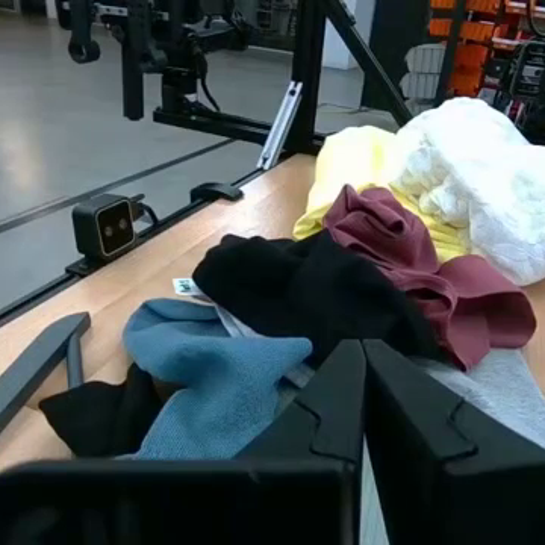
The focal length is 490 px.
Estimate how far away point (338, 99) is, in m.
4.781
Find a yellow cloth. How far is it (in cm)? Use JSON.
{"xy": [355, 150], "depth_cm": 61.0}
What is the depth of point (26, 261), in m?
1.966
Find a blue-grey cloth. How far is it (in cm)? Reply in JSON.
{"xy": [226, 368], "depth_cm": 25.7}
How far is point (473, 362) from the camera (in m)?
0.348
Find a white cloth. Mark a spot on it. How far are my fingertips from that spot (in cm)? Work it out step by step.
Where the fingertips would meet: pixel (357, 359), depth ≈ 10.9 cm
White cloth: pixel (506, 188), depth ≈ 45.7 cm
Forward = object depth - fingertip depth = 45.7 - 10.9 = 34.8 cm
Right of the fingertips ≈ 17.3 cm
Down from the fingertips ≈ -10.1 cm
Straight-line distance = sqrt(forward^2 + right^2 + down^2) = sqrt(34.8^2 + 17.3^2 + (-10.1)^2) = 40.2 cm
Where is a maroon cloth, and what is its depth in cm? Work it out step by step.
Pixel: (476, 308)
Edges: (349, 187), (510, 347)
Apparent span = sqrt((510 - 349)^2 + (347 - 187)^2) = 227 px
Real span ≈ 17.8 cm
Distance = focal length * real span / apparent span = 490 * 17.8 / 227 = 38.4 cm
